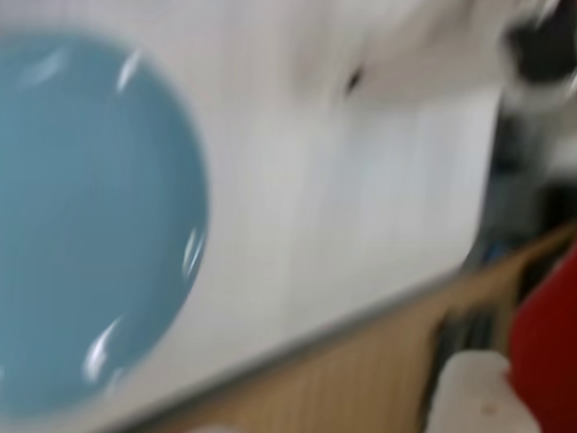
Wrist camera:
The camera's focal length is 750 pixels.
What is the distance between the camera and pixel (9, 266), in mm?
311 mm.
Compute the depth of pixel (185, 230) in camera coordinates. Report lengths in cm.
37.7 cm.
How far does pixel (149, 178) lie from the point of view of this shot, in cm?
35.7 cm.
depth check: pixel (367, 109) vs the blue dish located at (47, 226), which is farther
Pixel (367, 109).
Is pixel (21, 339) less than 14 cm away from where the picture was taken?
No.
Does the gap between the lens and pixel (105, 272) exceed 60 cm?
No.
